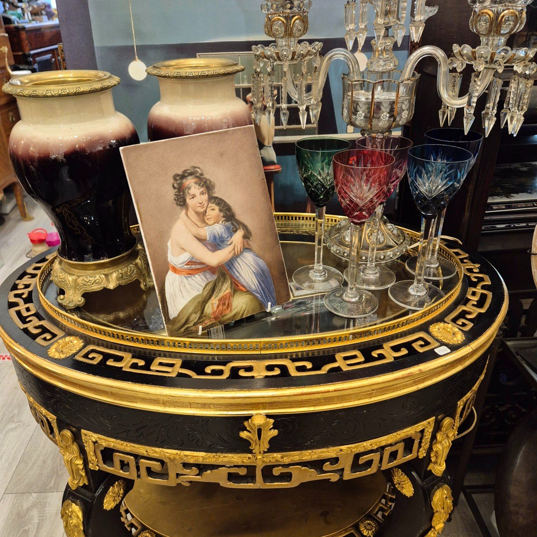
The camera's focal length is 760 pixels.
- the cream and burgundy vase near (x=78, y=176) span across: 0.138 m
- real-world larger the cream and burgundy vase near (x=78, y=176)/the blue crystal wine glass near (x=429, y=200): the cream and burgundy vase
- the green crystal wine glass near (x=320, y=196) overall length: 0.195 m
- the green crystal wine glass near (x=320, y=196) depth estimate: 0.933 m
